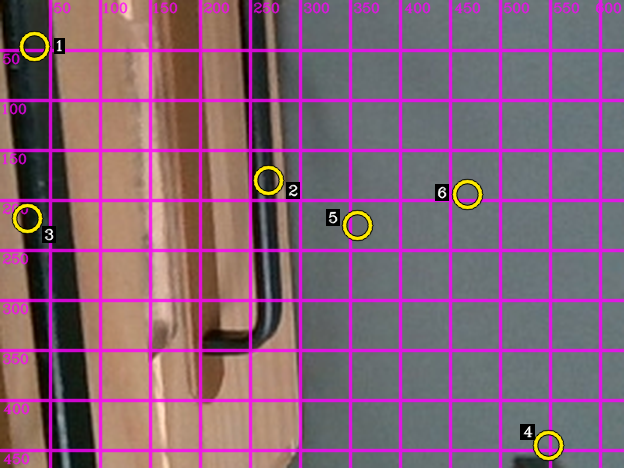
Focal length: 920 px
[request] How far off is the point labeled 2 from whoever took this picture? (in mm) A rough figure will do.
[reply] 352 mm
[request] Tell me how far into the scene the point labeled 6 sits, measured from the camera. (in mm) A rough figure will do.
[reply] 464 mm
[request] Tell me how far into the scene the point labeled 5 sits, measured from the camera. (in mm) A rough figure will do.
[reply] 485 mm
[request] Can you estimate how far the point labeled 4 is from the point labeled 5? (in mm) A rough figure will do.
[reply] 147 mm
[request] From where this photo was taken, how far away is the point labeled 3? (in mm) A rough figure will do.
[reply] 212 mm
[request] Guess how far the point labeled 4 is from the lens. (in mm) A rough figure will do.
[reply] 480 mm
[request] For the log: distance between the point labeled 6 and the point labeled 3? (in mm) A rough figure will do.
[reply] 290 mm
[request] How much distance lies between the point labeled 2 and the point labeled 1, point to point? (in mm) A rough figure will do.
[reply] 155 mm
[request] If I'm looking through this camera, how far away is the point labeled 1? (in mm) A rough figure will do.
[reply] 207 mm
